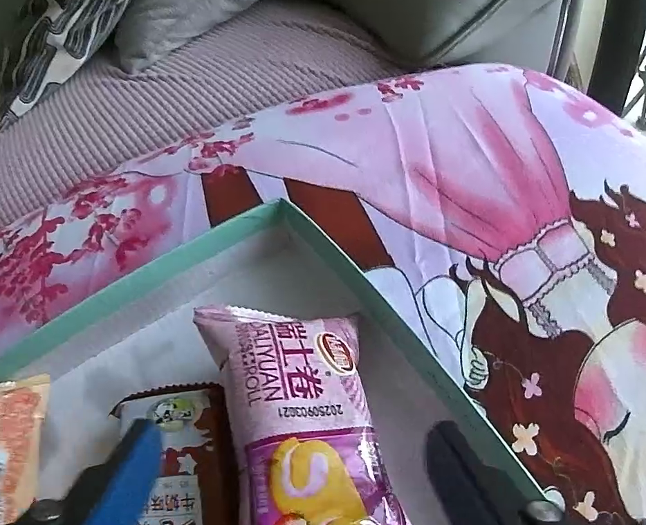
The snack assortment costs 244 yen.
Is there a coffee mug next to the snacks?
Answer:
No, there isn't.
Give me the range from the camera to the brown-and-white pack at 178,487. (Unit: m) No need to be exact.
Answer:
0.12 meters
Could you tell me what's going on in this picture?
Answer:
Packaged snacks sit in a shallow box with a green rim, on a pink cloth printed with cartoon characters, with cushions behind it.
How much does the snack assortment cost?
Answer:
The snack assortment costs 244 yen.
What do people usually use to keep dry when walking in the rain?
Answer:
An umbrella or raincoat.
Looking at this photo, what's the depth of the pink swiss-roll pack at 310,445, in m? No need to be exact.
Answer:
0.11 meters
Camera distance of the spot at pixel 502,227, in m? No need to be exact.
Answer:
0.21 meters
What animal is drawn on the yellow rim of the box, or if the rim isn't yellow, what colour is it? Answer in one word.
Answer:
Green
